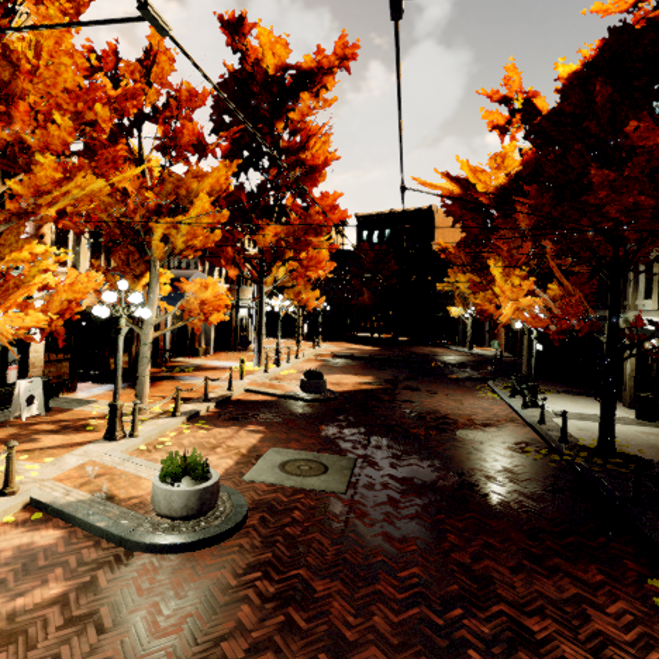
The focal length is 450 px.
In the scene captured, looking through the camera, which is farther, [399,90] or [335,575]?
[335,575]

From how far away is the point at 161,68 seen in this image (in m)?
11.7

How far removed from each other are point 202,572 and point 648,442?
41.7 ft

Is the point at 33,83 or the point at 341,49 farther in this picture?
the point at 341,49

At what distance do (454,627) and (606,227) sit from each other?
29.2 feet

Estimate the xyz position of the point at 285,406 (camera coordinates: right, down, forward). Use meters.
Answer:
(-1.53, 2.53, 15.41)

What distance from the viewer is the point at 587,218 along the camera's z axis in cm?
1042

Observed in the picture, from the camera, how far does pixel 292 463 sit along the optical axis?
33.0ft

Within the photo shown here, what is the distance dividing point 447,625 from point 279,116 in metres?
20.1

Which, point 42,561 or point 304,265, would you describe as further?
point 304,265

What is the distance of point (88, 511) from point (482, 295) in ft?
55.4

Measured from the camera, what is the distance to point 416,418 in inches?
583

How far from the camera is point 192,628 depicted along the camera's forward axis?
16.6 ft

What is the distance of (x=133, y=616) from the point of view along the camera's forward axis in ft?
16.9

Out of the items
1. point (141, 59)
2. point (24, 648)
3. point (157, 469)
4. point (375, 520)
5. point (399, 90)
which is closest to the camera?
point (399, 90)

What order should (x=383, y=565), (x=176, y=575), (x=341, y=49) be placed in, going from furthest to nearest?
(x=341, y=49) > (x=383, y=565) > (x=176, y=575)

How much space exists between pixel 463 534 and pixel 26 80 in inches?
373

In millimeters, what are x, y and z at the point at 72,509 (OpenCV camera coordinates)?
(-4024, 2773, 7102)

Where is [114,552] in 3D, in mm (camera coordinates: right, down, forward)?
(-2963, 3036, 6318)

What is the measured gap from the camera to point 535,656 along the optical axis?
5.06 m

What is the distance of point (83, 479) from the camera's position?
8.28 meters

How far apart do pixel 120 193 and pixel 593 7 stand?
10.8 metres

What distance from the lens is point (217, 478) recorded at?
7350mm
